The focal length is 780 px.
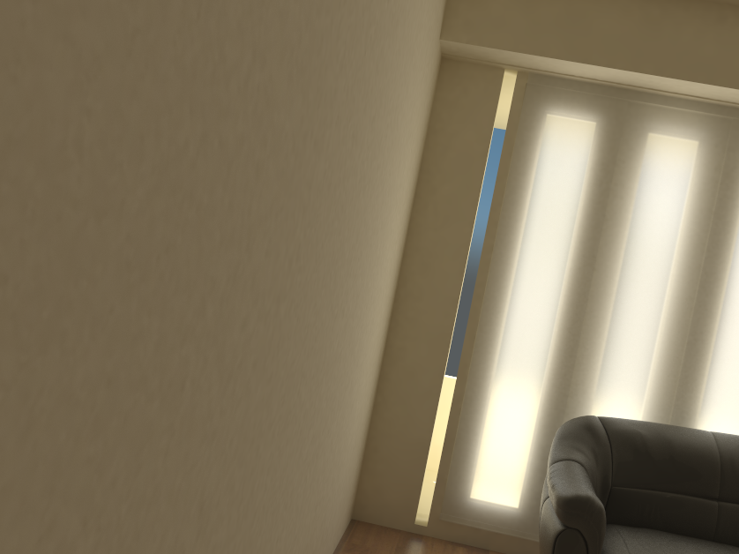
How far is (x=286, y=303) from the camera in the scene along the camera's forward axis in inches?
72.5

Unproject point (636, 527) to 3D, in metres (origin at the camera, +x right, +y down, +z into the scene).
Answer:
(1.25, 1.17, 3.58)

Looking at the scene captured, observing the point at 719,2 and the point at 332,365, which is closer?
the point at 332,365

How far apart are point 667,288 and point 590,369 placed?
59 centimetres

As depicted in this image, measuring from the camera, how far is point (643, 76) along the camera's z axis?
3.91 m

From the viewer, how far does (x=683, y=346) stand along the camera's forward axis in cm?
409

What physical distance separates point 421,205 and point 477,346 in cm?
83

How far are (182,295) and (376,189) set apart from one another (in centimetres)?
175

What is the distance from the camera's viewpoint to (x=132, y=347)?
3.42ft

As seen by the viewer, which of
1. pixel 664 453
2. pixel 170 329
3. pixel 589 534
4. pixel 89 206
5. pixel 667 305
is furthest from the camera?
pixel 667 305

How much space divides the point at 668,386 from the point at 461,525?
1.35 m

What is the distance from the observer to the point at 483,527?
421 cm

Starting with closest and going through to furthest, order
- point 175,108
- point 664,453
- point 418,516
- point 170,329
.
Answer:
point 175,108 < point 170,329 < point 664,453 < point 418,516

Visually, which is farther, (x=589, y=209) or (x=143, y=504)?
(x=589, y=209)

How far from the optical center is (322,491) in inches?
119

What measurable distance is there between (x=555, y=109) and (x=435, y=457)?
2789mm

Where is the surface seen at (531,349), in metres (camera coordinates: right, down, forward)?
(0.88, 0.39, 4.20)

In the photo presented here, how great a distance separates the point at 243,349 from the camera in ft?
5.13

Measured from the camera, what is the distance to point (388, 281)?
385 centimetres

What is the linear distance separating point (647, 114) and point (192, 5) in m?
3.58

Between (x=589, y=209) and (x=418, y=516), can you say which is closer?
(x=589, y=209)

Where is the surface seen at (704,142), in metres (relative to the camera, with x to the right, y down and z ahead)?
(1.77, -0.71, 4.09)

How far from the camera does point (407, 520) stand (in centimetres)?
429
